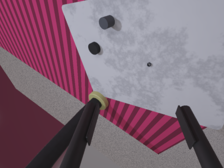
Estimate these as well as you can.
Work out how far the cylinder @ (106, 22) is from the cap @ (94, 48). [cm]
Answer: 9.9 centimeters
Work out how much farther the cylinder @ (106, 22) lies from the camera than the point at (190, 22) does. [cm]
Answer: 6.7 centimeters
Estimate how far from the lens the point at (92, 38) is. [cm]
Answer: 35.4 centimeters
In terms of distance to the camera, which is greater: the point at (204, 61) or the nut @ (149, 65)?
Answer: The nut @ (149, 65)
What's the camera depth reading for the cap @ (94, 48), in cm?
Answer: 35.1 centimeters
The point at (92, 38) to the nut @ (149, 65), how far, in cm?
Answer: 18.1 centimeters
Estimate the camera's range to the point at (130, 68). [cm]
Answer: 33.4 centimeters
